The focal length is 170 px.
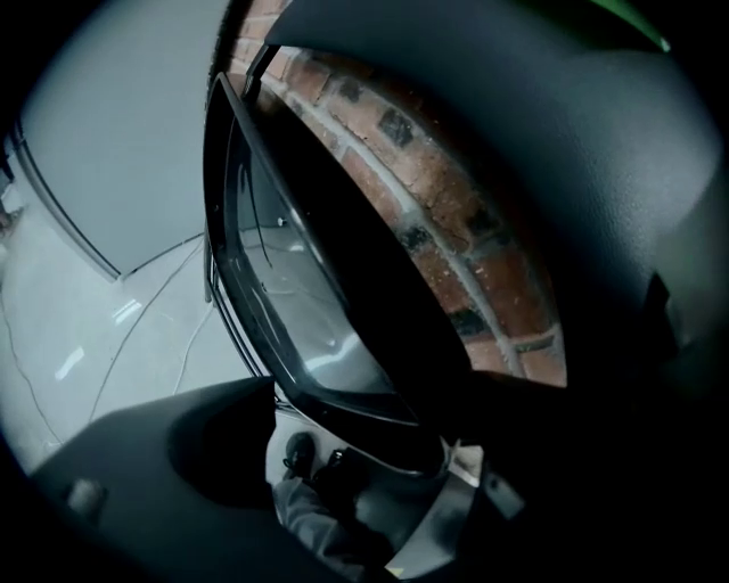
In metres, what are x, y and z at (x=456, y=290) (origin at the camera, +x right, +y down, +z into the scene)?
(0.087, 0.002, 0.160)

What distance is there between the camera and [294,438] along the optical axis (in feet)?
1.656

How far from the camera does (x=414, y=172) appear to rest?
130 millimetres

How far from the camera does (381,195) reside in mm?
160

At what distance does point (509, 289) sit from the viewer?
128 millimetres

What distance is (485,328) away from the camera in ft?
0.520

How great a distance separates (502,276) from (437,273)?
0.060 meters

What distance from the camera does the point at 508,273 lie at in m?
0.124

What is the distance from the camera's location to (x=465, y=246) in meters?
0.137

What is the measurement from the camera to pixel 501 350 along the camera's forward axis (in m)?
0.156

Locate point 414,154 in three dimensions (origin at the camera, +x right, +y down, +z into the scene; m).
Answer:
(0.039, -0.113, 0.121)

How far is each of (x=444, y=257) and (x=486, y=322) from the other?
8.1 cm

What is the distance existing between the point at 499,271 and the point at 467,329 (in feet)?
0.245

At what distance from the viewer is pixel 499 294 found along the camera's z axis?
0.446 ft

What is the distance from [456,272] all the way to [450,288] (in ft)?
0.062

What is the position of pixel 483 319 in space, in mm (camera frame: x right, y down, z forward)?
(118, 31, 156)

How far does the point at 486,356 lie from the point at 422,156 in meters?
0.217
